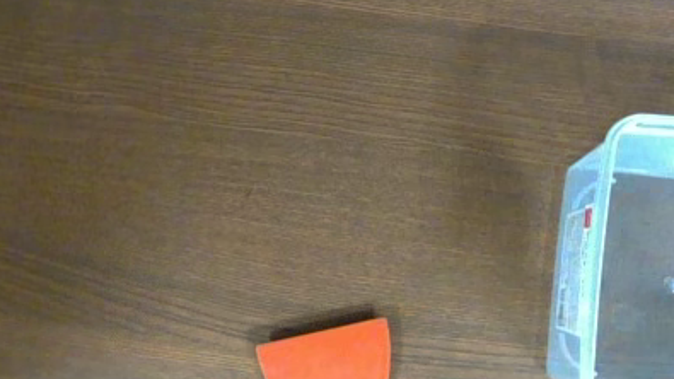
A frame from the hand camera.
Please report the distance between the lens and the point at column 541, row 362. [inches]
I'd say 15.9 in.
distance from the point at column 514, row 161 to the point at column 550, row 113 in inches?
It comes to 1.8 in.
Next, the distance between the point at column 142, row 113 and the point at column 314, row 215. [inches]
My estimate is 6.5 in.
What's the range from the camera to the point at column 550, row 113 in inches?
17.0 in from the camera.
The point at column 514, row 161 — depth in inches?
About 16.9 in from the camera.
Tell me if the point at column 142, row 113 is nearer to the camera than 43 in.
Yes
